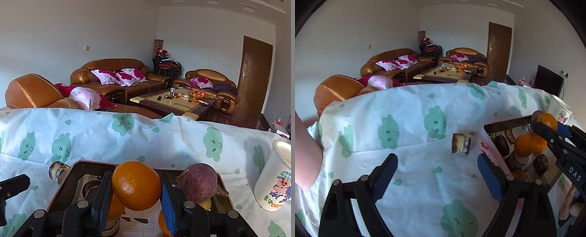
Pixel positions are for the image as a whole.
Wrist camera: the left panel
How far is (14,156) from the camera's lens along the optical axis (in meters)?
0.216

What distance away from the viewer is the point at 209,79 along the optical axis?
349.0 cm

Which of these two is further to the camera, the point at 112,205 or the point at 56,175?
the point at 56,175

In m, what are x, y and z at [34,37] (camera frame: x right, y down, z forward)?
(-1.645, -1.331, 1.564)

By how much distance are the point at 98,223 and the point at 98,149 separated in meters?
0.199

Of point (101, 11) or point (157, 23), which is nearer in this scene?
point (101, 11)

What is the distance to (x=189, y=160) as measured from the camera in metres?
0.249

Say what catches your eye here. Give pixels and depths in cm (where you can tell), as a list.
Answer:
- tray (65,184): 14.5 cm
- purple round fruit (197,182): 14.0 cm
- cartoon pig (283,178)

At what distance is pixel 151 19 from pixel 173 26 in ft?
2.227

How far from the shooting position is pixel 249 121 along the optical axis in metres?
2.857

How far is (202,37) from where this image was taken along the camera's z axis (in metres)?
3.609

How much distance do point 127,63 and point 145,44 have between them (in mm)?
1220

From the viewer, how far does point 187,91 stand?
2.307m

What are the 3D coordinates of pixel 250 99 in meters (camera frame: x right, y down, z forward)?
(2.946, -0.624, 3.423)

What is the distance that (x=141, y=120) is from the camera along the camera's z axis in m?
0.287

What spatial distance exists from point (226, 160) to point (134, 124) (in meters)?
0.190

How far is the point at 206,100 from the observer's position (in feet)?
6.622
